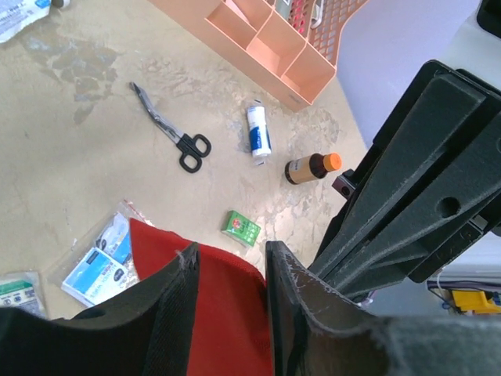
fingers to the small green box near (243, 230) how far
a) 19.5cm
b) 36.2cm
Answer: b) 36.2cm
